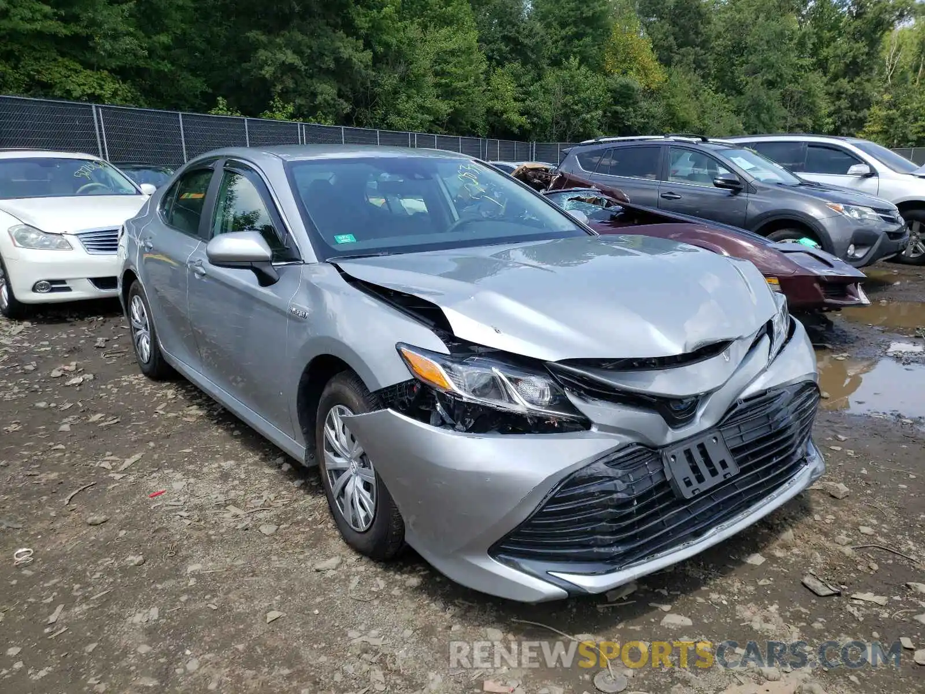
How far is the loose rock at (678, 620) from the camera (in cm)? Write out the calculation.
Edge pixels: (662, 619), (692, 622)
Physical size ≈ 10.6 cm
Size in pixels = √((692 - 662)² + (622 - 619)²) = 30 px
Focal length ≈ 690 px
Depth = focal length · physical size / size in pixels = 690 · 10.6 / 30 = 243.8 cm
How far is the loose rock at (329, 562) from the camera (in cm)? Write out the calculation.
Edge pixels: (314, 570), (342, 559)
Physical size ≈ 12.0 cm
Size in pixels = √((342 - 314)² + (570 - 559)²) = 30 px
Depth = focal length · physical size / size in pixels = 690 · 12.0 / 30 = 276.0 cm
